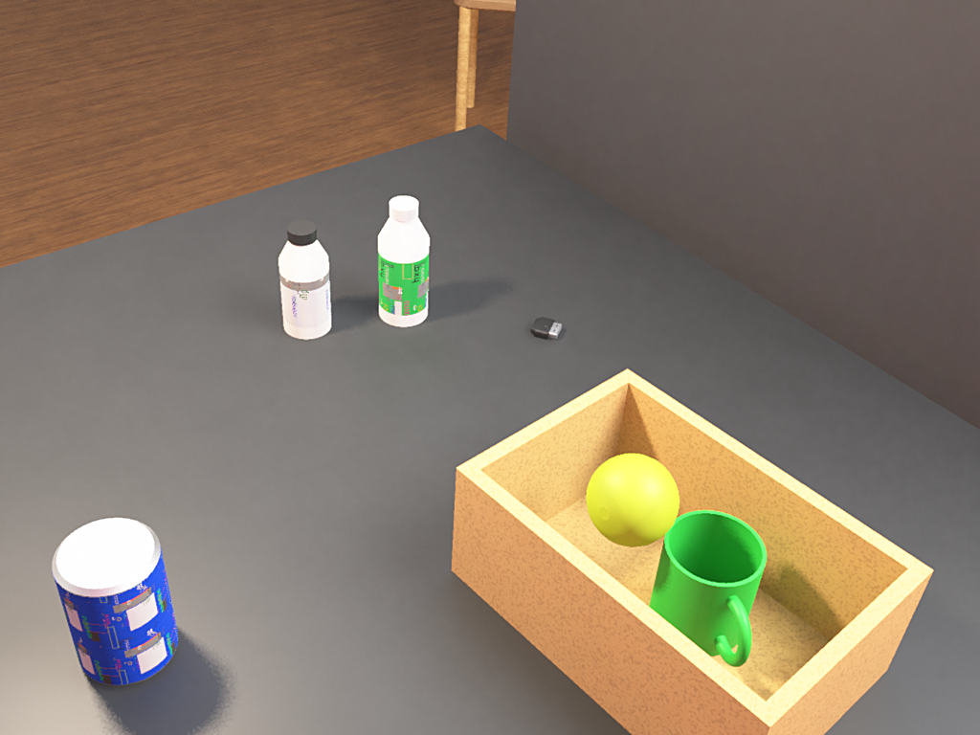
Who's farther from the camera here, the can at pixel (116, 600) or the bottle at pixel (403, 265)? Use a full sentence.
Answer:
Ranking the can at pixel (116, 600) and the bottle at pixel (403, 265) by depth, the farther comes out as the bottle.
Who's farther from the camera here, the plug at pixel (545, 328) or the point at (612, 510)? Use a full sentence.
Answer:
Ranking the plug at pixel (545, 328) and the point at (612, 510) by depth, the farther comes out as the plug at pixel (545, 328).
Who's farther from the camera here, the point at (208, 448) or the point at (49, 298)? Use a full sentence.
Answer:
Ranking the point at (208, 448) and the point at (49, 298) by depth, the farther comes out as the point at (49, 298).
Who's farther from the camera here, the point at (895, 443) or the point at (426, 213)? Use a full sentence.
Answer:
Ranking the point at (895, 443) and the point at (426, 213) by depth, the farther comes out as the point at (426, 213).
